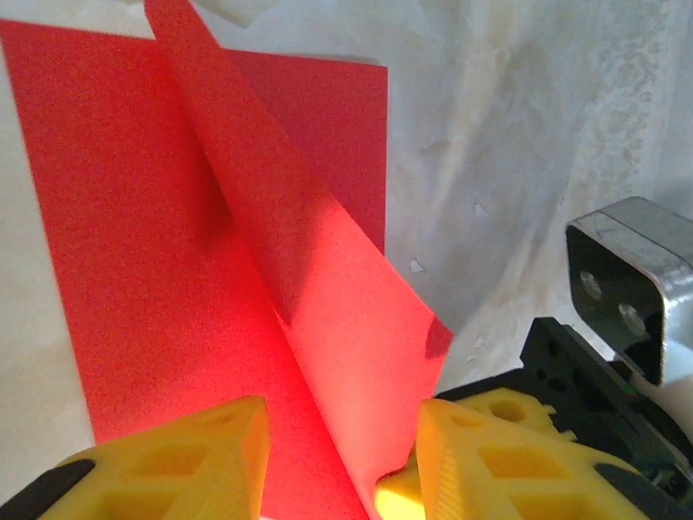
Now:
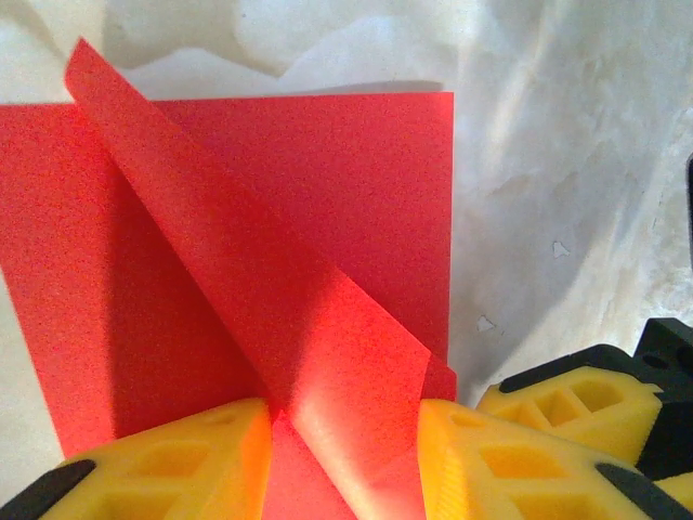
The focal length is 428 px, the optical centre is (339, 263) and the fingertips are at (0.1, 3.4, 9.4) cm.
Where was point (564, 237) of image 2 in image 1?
[483, 201]
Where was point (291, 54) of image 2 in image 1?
[255, 10]
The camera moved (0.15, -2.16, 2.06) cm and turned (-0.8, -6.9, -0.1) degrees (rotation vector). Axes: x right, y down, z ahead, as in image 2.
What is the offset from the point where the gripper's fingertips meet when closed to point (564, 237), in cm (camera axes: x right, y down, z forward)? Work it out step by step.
Match in image 1: (483, 201)
Lens distortion: small
With the camera's turn undone = (483, 201) rotated by (0.8, 6.9, 0.1) degrees = (544, 192)
Parallax in y = 192 - 237 = -45 px
Pixels from centre = 192 - 263 = -71 px
Depth = (focal length * move down - pixels from centre * move ahead) / parallax = (428 * (-2.16) - (-71) * 2.06) / (-45) = (-924.48 - (-146.26)) / (-45) = -778.22 / (-45) = 17.3 cm
Right of the camera = (x - centre x) * depth / focal length = (564 - 339) * 17.3 / 428 = 9.1 cm
Down from the camera = (y - centre y) * depth / focal length = (237 - 263) * 17.3 / 428 = -1.1 cm
From the fingertips = (right, down, depth) - fingertips = (9.1, -1.1, 17.3) - (0.1, 3.4, 9.4) = (9.0, -4.5, 7.9) cm
Would the fingertips close on that exact spot? no
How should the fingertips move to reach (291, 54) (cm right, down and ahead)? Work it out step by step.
Match in image 1: (255, 10)
Lens distortion: small
With the camera's turn undone = (255, 10) rotated by (0.8, 6.9, 0.1) degrees = (308, 6)
Parallax in y = 6 - 54 = -48 px
Pixels from centre = 6 - 263 = -257 px
Depth = (focal length * move down - pixels from centre * move ahead) / parallax = (428 * (-2.16) - (-257) * 2.06) / (-48) = (-924.48 - (-529.42)) / (-48) = -395.06 / (-48) = 8.2 cm
Right of the camera = (x - centre x) * depth / focal length = (291 - 339) * 8.2 / 428 = -0.9 cm
Down from the camera = (y - centre y) * depth / focal length = (54 - 263) * 8.2 / 428 = -4.0 cm
From the fingertips = (right, down, depth) - fingertips = (-0.9, -4.0, 8.2) - (0.1, 3.4, 9.4) = (-1.0, -7.4, -1.2) cm
Would the fingertips close on that exact spot? no
